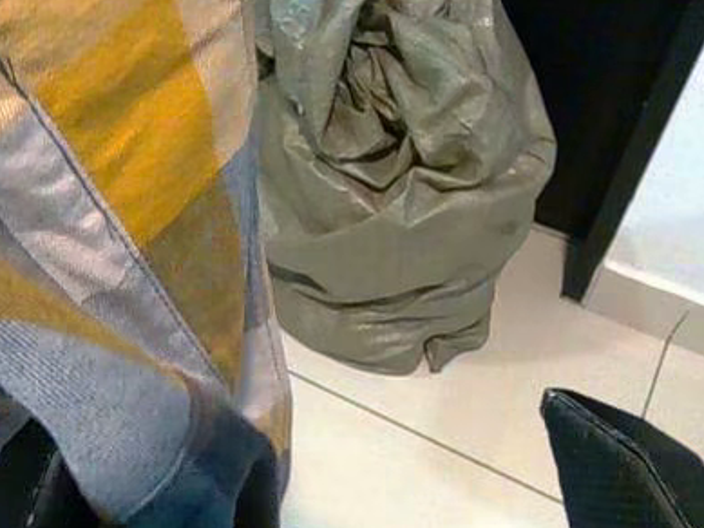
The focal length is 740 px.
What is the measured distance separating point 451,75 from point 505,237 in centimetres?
21.8

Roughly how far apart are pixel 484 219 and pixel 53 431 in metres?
0.83

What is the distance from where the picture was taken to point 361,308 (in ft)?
3.17

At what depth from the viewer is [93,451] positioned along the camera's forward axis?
0.08 m

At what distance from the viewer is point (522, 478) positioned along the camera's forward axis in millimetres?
941

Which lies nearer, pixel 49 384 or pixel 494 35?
pixel 49 384

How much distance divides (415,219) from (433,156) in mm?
73

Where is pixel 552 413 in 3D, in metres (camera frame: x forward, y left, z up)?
(0.125, -0.033, -0.025)

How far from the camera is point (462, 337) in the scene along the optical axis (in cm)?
103.3

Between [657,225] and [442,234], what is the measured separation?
13.38 inches

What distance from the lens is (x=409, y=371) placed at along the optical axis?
103.4 cm

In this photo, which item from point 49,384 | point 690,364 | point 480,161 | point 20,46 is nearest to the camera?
point 49,384

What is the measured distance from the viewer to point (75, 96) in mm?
104

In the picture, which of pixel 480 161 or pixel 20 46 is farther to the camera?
pixel 480 161

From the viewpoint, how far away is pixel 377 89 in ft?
2.88

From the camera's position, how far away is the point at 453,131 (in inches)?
32.52

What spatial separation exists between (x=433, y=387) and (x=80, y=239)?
947 mm

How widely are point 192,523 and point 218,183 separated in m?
0.07

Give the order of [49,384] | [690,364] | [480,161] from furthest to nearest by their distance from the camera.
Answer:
1. [690,364]
2. [480,161]
3. [49,384]

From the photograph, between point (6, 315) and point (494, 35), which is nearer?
point (6, 315)

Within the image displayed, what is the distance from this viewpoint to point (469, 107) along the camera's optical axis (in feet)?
2.69

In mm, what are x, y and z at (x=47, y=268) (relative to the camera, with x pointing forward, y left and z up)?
(105, 45, -1)

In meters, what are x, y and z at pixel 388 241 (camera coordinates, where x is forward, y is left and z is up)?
(0.878, -0.041, 0.026)
